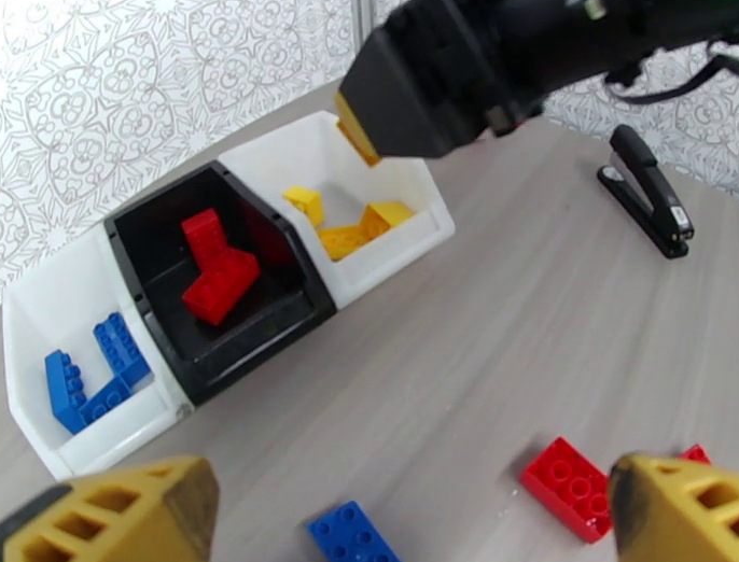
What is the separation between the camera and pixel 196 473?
8.6 centimetres

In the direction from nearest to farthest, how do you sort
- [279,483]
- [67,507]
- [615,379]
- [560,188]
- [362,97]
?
[67,507]
[362,97]
[279,483]
[615,379]
[560,188]

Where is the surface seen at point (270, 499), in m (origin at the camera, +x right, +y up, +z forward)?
(-0.062, -0.132, 0.244)

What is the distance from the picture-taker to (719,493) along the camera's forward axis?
0.200ft

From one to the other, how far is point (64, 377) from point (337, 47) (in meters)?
0.67

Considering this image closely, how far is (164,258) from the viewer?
382 millimetres

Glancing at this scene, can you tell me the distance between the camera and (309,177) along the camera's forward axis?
0.45m

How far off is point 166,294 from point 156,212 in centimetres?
7.2

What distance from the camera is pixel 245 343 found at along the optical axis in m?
0.28

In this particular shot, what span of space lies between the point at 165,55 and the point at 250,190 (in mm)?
312

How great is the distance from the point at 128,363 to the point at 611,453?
13.51 inches

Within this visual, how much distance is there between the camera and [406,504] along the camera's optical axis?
0.24m

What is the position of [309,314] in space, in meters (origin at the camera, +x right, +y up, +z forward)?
(-0.040, -0.023, 0.303)

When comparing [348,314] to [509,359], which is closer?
[509,359]

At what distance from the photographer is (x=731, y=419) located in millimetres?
232

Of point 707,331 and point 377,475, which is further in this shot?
point 707,331

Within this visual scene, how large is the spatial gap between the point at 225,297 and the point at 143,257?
10.2 centimetres

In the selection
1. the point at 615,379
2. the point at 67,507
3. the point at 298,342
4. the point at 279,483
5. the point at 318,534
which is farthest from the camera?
the point at 298,342

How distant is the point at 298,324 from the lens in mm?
300

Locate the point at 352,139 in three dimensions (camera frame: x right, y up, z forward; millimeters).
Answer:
(-9, 74, 228)

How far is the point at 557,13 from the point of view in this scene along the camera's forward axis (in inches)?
4.84

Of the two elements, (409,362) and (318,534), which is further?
(409,362)

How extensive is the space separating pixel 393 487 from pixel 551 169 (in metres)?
0.38
